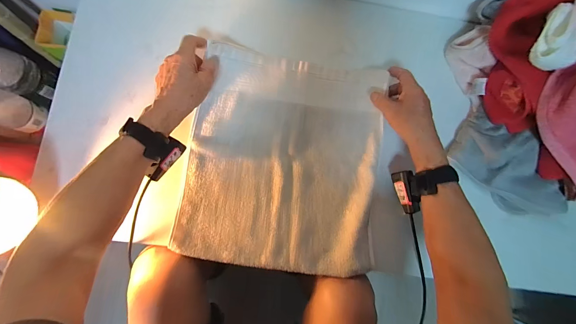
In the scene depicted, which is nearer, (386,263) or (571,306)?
(386,263)

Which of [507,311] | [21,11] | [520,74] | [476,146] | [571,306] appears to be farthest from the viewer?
[571,306]

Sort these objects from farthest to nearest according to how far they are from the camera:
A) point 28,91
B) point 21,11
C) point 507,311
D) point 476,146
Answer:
1. point 28,91
2. point 21,11
3. point 476,146
4. point 507,311

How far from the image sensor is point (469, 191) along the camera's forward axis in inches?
19.48

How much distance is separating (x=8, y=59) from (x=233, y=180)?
644 mm

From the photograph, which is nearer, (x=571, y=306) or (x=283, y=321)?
(x=283, y=321)

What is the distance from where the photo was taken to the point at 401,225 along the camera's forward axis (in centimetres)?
46.1

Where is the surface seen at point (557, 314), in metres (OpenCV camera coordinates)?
(1.072, 0.607, 1.056)

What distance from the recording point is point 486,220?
50.5 centimetres

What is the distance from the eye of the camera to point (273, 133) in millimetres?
450

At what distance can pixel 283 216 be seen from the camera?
441 millimetres

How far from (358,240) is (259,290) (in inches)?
19.39

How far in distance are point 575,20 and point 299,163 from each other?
400mm

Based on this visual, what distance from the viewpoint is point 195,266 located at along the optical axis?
435mm

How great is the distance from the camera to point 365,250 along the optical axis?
437 millimetres

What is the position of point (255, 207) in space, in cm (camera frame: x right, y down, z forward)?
(-5.4, 7.6, 44.1)

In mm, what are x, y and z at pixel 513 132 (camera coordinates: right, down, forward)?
(385, -51, 453)

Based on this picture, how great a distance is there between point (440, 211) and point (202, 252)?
13.98 inches

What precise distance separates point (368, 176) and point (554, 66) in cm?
28.4

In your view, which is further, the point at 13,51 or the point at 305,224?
the point at 13,51

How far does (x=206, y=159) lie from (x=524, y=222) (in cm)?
58.6

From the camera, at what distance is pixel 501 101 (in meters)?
0.43

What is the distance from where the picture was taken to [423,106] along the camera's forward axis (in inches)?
15.86
